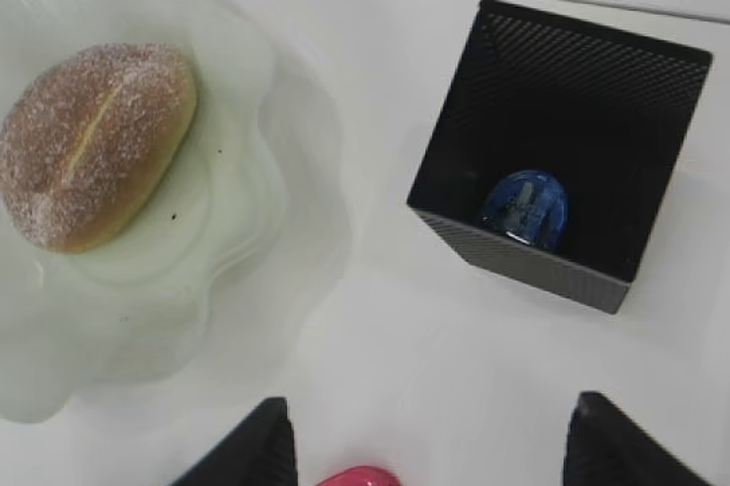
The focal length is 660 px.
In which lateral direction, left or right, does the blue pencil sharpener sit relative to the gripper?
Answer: right
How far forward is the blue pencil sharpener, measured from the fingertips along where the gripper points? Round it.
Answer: 6 inches
